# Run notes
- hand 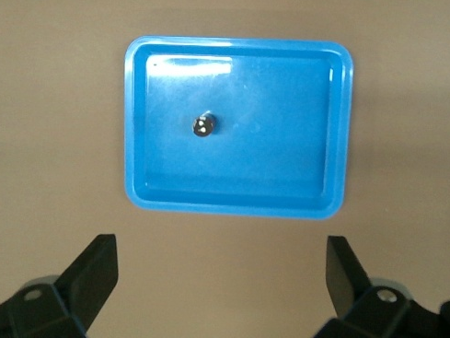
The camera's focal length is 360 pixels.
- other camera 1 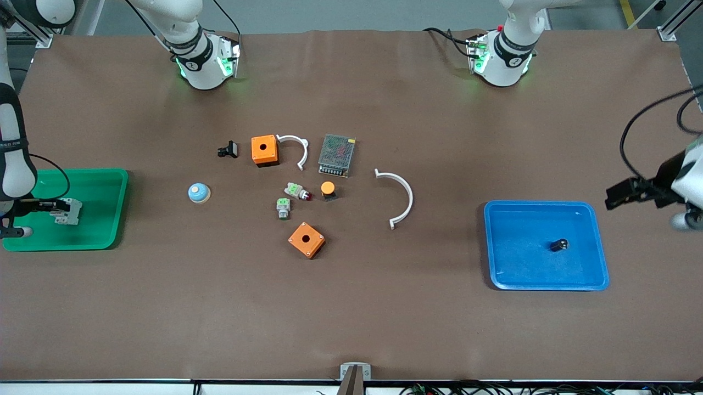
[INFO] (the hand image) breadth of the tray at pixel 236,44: 34.0 centimetres.
